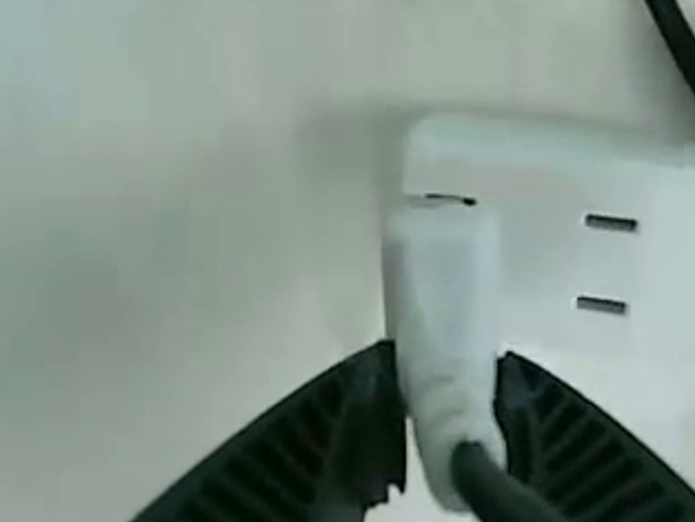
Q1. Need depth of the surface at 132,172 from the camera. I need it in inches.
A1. around 6.2 in

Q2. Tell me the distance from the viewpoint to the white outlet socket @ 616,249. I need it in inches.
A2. around 5.2 in

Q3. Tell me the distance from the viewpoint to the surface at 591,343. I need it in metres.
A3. around 0.139 m

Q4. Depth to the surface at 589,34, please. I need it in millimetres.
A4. around 145 mm

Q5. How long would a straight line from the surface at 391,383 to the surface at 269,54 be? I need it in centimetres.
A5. around 5.6 cm

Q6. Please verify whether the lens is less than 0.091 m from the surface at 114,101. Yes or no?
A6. no

